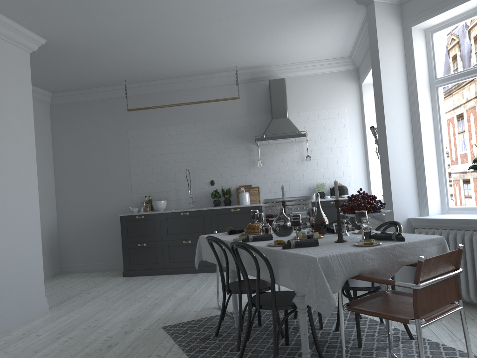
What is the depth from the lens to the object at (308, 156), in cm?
696.8
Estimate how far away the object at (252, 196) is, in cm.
717.5
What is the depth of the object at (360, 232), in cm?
334.0
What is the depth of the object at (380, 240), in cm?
278.5
